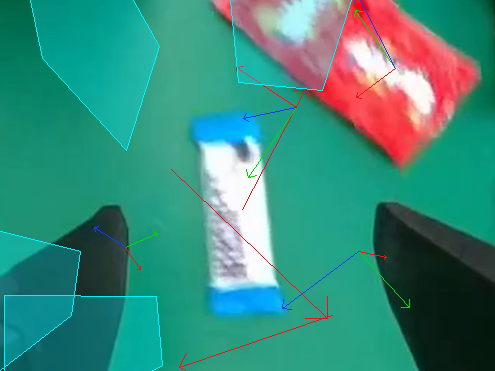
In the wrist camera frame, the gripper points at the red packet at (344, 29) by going up.
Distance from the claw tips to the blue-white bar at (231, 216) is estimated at 5.5 in.
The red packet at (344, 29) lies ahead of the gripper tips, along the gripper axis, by 7.1 in.
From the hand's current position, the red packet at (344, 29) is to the right.
